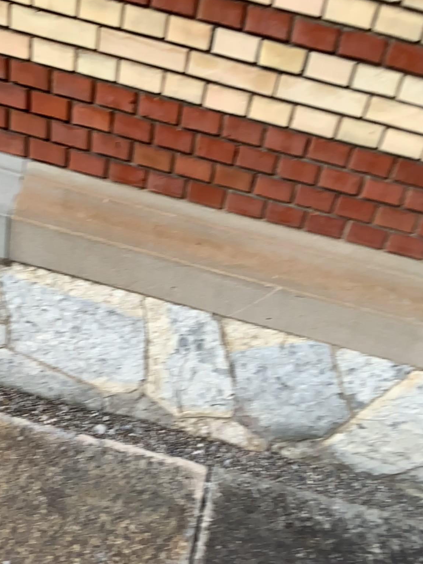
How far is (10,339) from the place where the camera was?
2.03 metres

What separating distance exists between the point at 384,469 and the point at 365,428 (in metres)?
0.21

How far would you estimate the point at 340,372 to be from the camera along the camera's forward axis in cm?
190

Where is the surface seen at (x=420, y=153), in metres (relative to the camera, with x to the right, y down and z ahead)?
(0.58, -0.36, 1.62)

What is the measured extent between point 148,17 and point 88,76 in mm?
239

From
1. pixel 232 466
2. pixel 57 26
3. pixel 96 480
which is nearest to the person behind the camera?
pixel 57 26

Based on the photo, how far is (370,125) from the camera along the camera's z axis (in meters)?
1.61

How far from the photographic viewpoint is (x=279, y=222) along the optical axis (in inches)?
70.1

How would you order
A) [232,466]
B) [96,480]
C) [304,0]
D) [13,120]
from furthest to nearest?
1. [232,466]
2. [96,480]
3. [13,120]
4. [304,0]

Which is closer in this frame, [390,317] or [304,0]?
[304,0]

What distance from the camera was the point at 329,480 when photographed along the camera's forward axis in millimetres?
2079

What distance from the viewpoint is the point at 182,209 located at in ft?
5.91

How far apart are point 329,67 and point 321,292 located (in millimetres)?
648

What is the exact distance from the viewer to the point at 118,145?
173 centimetres

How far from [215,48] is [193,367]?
1003mm

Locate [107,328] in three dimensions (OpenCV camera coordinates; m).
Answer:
(-0.35, 0.15, 1.94)

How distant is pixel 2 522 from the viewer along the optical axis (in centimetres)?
170

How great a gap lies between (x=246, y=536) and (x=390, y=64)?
4.73ft

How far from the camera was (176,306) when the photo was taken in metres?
1.86

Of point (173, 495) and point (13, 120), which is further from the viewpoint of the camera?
point (173, 495)

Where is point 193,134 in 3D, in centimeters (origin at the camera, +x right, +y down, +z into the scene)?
(-5, -43, 169)

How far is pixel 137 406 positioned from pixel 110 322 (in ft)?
1.16

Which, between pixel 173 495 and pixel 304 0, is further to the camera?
pixel 173 495
